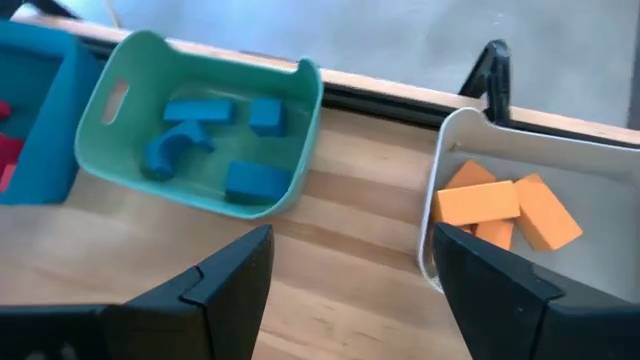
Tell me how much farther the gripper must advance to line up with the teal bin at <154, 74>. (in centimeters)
Looks like 26.1 centimeters.
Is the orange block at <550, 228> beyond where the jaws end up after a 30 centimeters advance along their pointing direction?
Nope.
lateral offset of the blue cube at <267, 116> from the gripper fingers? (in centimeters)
Approximately 6.9 centimeters to the left.
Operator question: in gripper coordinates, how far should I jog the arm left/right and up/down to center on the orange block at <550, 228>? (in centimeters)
Move 17.4 centimeters to the right and 7.4 centimeters down.
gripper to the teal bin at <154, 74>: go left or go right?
Left.
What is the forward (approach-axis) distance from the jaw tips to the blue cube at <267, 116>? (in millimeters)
Around 226 millimeters to go.
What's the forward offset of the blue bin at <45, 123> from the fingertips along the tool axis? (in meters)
I'd say 0.221 meters.
